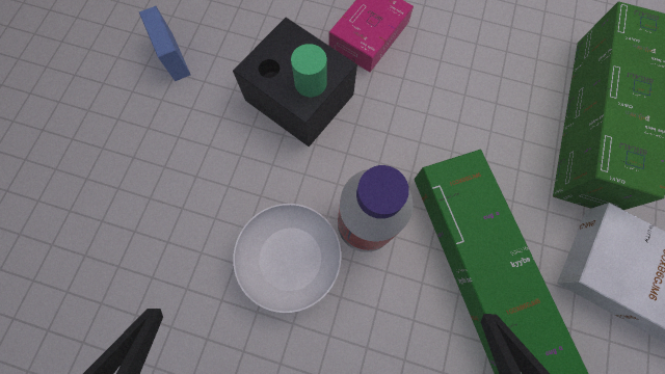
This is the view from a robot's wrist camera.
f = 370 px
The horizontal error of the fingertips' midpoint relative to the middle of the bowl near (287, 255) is 4.6 cm.
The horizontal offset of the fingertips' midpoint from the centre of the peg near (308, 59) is 17.4 cm.
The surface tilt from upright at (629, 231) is 90 degrees.
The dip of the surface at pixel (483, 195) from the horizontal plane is 0 degrees.
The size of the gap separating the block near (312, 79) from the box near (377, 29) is 2.7 cm.
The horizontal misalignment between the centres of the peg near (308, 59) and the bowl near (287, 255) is 13.9 cm.
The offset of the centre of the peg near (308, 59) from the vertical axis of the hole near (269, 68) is 3.7 cm.
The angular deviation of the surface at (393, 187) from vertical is 90 degrees.
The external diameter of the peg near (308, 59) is 2.6 cm.
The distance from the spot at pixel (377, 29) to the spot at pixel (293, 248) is 21.8 cm.
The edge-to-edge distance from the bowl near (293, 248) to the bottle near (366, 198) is 0.5 cm.
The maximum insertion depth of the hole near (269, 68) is 1.8 cm.
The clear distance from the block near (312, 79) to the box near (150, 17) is 6.1 cm.
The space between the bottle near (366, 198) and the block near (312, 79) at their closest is 6.3 cm.
